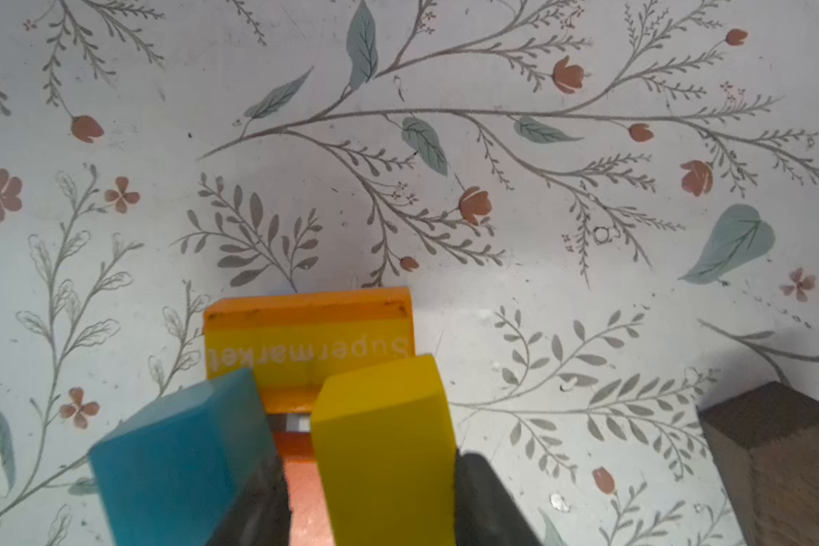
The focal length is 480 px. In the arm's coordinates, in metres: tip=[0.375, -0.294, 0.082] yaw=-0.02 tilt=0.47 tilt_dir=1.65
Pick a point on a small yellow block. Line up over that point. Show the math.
Small yellow block: at (385, 446)
Where the gripper would land: (373, 479)
Error right in the picture ≈ 0.003 m
Error up in the picture ≈ 0.006 m
Picture right, in the arm's axes = (cos(yaw), sin(yaw)) = (cos(-0.02), sin(-0.02)) = (1.000, -0.020)
Picture up, in the arm's axes = (-sin(yaw), cos(yaw)) = (0.020, 1.000)
Move = error right · picture right + error up · picture up = 0.003 · (1.000, -0.020) + 0.006 · (0.020, 1.000) = (0.003, 0.006) m
New position = tip + move = (0.375, -0.294) + (0.003, 0.006) = (0.378, -0.288) m
Distance to move = √(0.003² + 0.006²) = 0.007 m
Lined up to begin with (within 0.02 m)? 0.007 < 0.02, so yes
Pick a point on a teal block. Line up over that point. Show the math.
Teal block: at (176, 460)
Where the gripper would land: (373, 479)
Error right in the picture ≈ -0.040 m
Error up in the picture ≈ 0.002 m
Picture right, in the arm's axes = (cos(yaw), sin(yaw)) = (cos(-0.02), sin(-0.02)) = (1.000, -0.020)
Picture up, in the arm's axes = (-sin(yaw), cos(yaw)) = (0.020, 1.000)
Move = error right · picture right + error up · picture up = -0.040 · (1.000, -0.020) + 0.002 · (0.020, 1.000) = (-0.040, 0.003) m
New position = tip + move = (0.375, -0.294) + (-0.040, 0.003) = (0.335, -0.291) m
Distance to move = √((-0.040)² + 0.003²) = 0.040 m
Lined up to begin with (within 0.02 m)? 0.040 ≥ 0.02, so no
